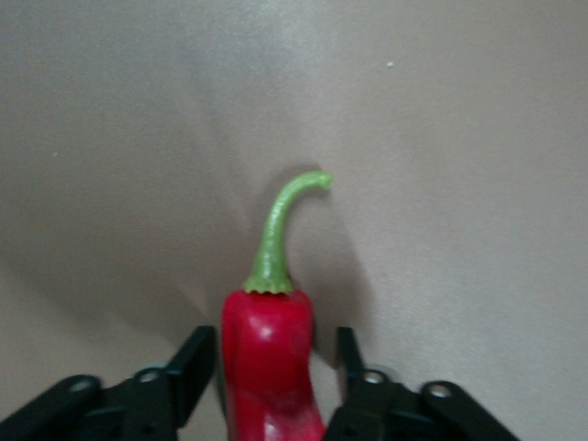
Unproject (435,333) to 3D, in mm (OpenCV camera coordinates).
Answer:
(58, 46, 149)

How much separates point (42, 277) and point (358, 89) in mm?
150

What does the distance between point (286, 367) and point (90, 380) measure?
0.204ft

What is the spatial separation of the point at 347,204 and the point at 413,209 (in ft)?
0.089

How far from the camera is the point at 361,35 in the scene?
5.47 inches

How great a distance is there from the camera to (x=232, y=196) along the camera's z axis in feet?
0.471

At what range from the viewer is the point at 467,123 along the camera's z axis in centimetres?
14.2

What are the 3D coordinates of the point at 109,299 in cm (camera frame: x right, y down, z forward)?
(-7.8, 3.1, 14.7)

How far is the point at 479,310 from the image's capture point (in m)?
0.148

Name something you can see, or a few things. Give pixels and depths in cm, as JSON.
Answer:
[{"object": "chili pepper", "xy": [268, 363], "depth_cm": 12.3}]

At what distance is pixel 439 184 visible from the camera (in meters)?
0.144

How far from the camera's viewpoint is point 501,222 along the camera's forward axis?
14.5 centimetres

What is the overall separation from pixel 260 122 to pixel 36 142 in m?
0.091

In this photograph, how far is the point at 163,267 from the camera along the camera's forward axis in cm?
14.6

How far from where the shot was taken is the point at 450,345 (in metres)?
0.149
